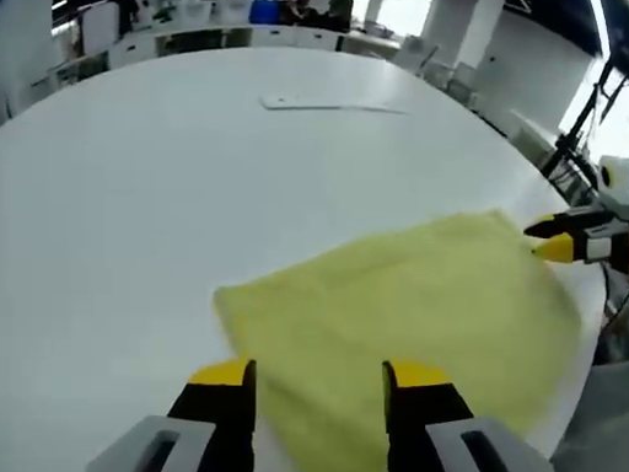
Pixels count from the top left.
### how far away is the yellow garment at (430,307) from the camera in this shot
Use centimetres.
The z-distance from the camera to the yellow garment at (430,307) is 18 cm.

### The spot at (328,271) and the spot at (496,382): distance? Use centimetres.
The spot at (496,382) lies at a distance from the spot at (328,271) of about 17 cm.

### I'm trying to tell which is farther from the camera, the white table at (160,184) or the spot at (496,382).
Of the white table at (160,184) and the spot at (496,382), the one farther from the camera is the white table at (160,184).

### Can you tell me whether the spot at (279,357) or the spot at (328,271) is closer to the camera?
Comparing the spot at (279,357) and the spot at (328,271), the smaller distance from the camera belongs to the spot at (279,357).

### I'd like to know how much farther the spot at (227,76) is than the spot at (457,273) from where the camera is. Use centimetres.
The additional distance from the camera to the spot at (227,76), beyond the spot at (457,273), is 25 cm.

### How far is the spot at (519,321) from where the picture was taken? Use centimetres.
Relative to the camera, the spot at (519,321) sits at a depth of 18 cm.

